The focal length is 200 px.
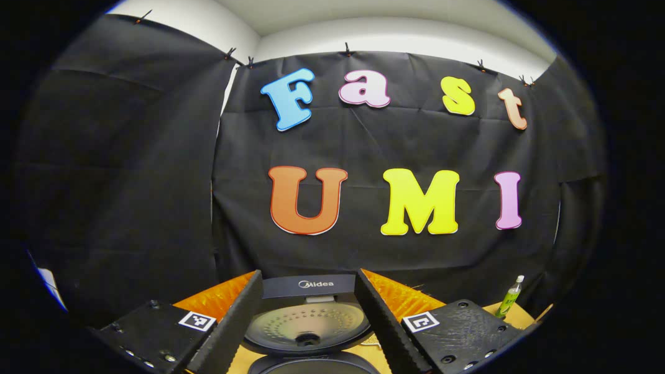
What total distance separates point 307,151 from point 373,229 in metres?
0.466

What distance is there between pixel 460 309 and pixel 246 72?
1.300 meters

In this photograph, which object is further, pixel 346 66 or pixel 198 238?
pixel 346 66

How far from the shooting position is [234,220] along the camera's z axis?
0.774 metres

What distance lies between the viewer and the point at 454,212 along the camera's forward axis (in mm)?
762

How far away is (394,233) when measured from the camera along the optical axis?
2.586 feet

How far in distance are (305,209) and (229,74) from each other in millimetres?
933

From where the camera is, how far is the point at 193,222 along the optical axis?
0.702 metres

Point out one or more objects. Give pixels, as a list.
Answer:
- bottle (509, 297)

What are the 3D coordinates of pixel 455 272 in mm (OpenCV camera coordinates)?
(581, 445, 711)

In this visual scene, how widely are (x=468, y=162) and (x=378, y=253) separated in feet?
2.060

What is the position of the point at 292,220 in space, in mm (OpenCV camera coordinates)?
(-164, 156, 795)

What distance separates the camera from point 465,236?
2.396 feet

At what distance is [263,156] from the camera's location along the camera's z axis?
83.7 centimetres

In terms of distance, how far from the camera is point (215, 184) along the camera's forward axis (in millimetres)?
793

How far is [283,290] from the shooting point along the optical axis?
17.3 centimetres
